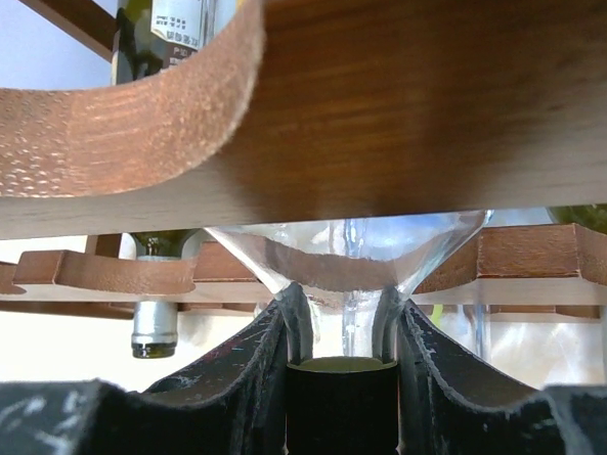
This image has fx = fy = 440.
[request] If the camera panned left, would the bottle located at [169, 24]'s distance from the centre of the view grow?
[a] no
[b] yes
[reply] a
[request] If x-coordinates increased from the right edge toward the left edge, would the bottle located at [169, 24] have a lower x-coordinate than the scalloped rail located at [540, 267]?
[a] yes
[b] no
[reply] b
[request] If the true camera distance of the scalloped rail located at [540, 267] were mistakenly recorded as the distance of the bottle located at [169, 24], would the recorded value for the bottle located at [169, 24] be too low or too high?
[a] too high
[b] too low
[reply] b
[request] Trimming the image from the top edge downward, which of the scalloped rail located at [540, 267] or the bottle located at [169, 24] stays visible longer?
[a] the bottle
[b] the scalloped rail
[reply] b
